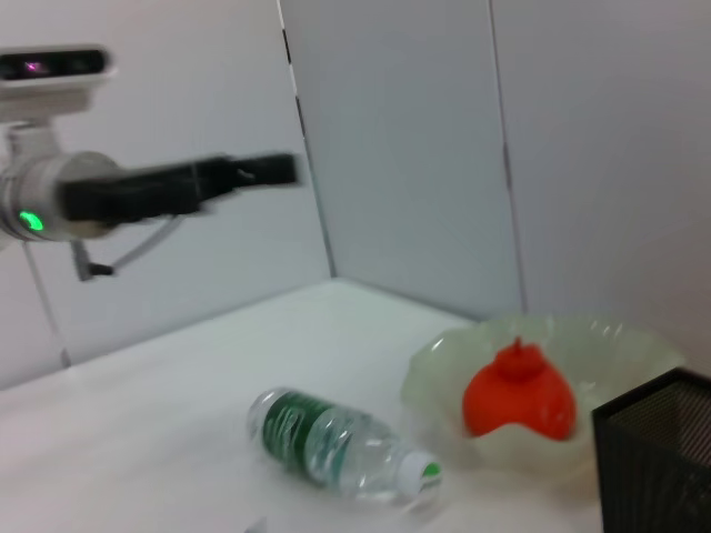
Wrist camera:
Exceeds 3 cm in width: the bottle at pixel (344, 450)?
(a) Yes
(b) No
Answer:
a
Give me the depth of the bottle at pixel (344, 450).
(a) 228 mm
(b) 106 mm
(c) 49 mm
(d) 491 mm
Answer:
d
